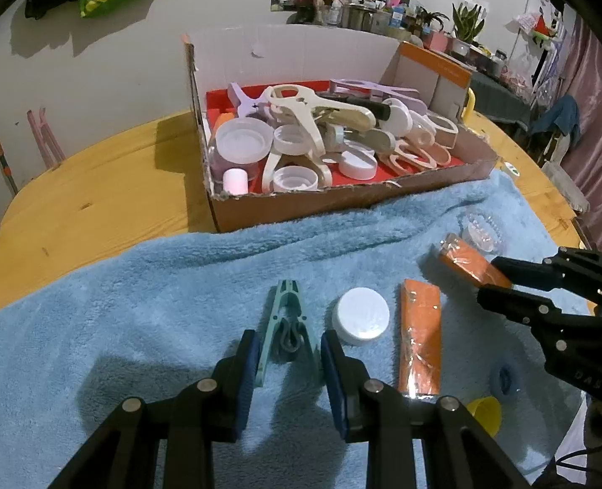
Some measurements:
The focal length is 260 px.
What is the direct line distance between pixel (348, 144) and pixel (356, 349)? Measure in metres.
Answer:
0.162 m
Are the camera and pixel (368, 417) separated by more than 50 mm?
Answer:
yes
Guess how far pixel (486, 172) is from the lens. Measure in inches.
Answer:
8.0 in
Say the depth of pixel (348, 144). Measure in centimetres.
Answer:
20.6 cm
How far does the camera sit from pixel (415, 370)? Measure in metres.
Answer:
0.118 m
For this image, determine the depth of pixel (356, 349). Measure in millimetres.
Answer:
131 mm
